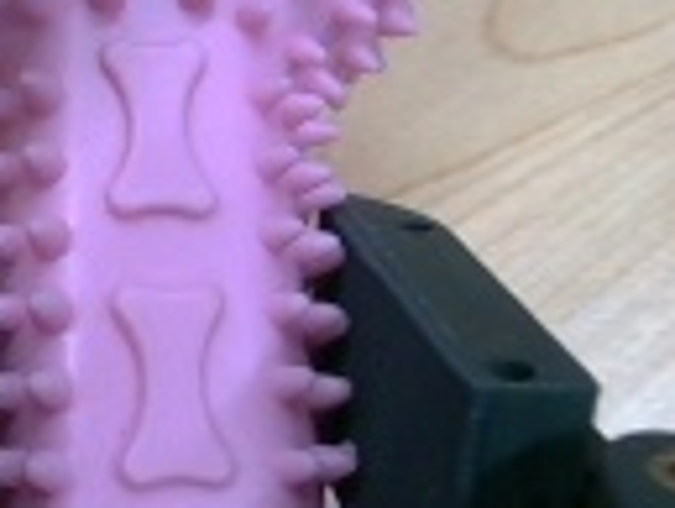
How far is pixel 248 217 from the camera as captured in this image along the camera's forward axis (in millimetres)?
88

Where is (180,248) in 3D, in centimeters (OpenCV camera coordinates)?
(-1.2, 0.0, 8.5)

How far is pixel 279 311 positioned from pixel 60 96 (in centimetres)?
2.4

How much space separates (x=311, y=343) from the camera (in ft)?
0.30

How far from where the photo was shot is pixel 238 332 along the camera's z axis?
8.4cm

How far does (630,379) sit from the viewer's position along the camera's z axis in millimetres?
143

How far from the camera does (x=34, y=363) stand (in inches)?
3.11

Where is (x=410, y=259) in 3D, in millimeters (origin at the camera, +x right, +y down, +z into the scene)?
(5, 0, 93)

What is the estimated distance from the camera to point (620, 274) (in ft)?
0.48

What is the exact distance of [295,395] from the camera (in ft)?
0.28

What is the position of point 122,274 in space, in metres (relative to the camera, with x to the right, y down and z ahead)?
(-0.016, 0.002, 0.083)

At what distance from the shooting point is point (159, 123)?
88mm

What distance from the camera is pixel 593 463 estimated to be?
0.08 meters

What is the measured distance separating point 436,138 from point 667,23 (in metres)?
0.04
